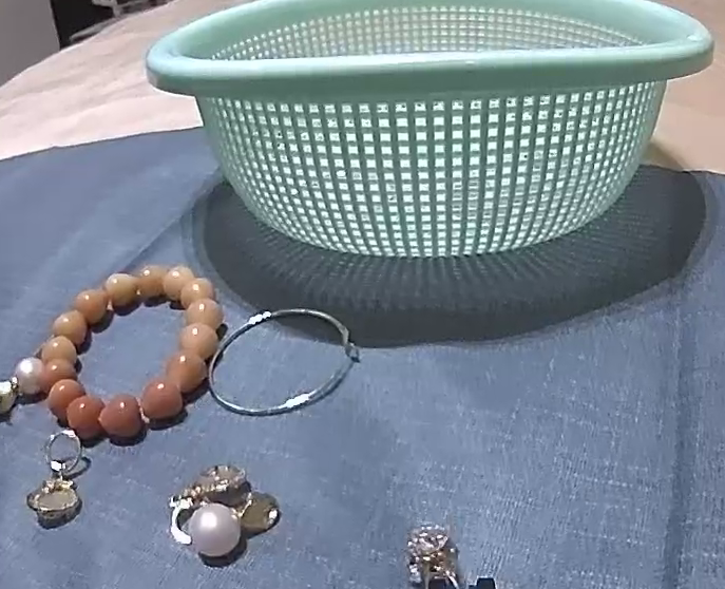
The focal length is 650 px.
If you measured from the camera, would the point at [53, 205] or the point at [523, 246] be closer? Tell me briefly.
The point at [523, 246] is nearer.
Need depth of the point at [714, 266] from the camera. Tell me briefly.
I'd say 0.196 m.
Can you estimate how far the point at [714, 266] is from the point at [523, 246]? Tell me briefly.
roughly 0.066 m
Quick one: depth of the point at [427, 198]? Tell me briefly.
Somewhere near 0.188 m.
How far back from the lens is the point at [205, 282]? Tell me briefly.
Depth: 0.212 m.
What's the depth of the point at [327, 228] in this frame? Tell me briefly.
I'd say 0.207 m.
How far away from the viewer does the point at [525, 273] sit? Tell me briefly.
0.204 m from the camera.
Between the point at [427, 198] and the point at [525, 273], how far is it? Tell me briefly.
Just about 0.042 m.
